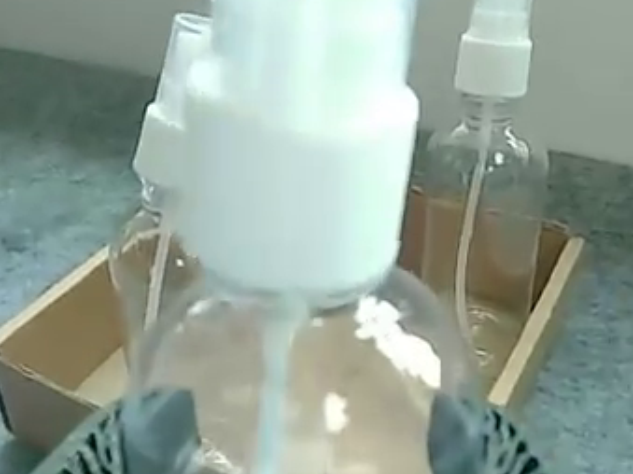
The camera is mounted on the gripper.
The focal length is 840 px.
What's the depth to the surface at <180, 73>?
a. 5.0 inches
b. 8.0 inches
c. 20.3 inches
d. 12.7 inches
b. 8.0 inches
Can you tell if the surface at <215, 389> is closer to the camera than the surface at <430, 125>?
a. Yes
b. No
a. Yes
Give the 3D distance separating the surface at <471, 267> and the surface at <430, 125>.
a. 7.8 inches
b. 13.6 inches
a. 7.8 inches
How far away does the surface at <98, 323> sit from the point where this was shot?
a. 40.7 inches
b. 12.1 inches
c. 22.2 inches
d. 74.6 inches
b. 12.1 inches
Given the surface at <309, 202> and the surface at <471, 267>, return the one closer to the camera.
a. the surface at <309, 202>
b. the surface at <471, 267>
a. the surface at <309, 202>
